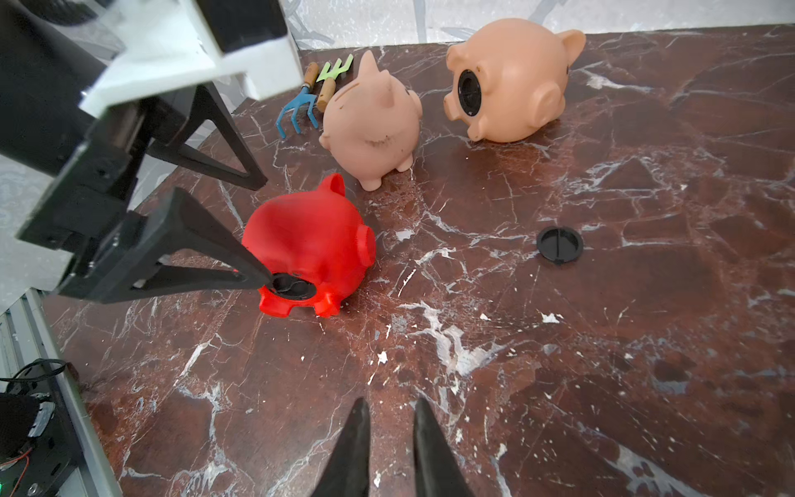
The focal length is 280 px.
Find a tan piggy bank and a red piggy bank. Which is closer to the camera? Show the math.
Tan piggy bank: at (509, 66), depth ~ 25.8 cm
Red piggy bank: at (307, 235), depth ~ 22.8 cm
Compare the depths: 22.8 < 25.8
Closer: red piggy bank
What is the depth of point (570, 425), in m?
0.189
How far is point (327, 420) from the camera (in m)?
0.238
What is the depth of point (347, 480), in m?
0.064
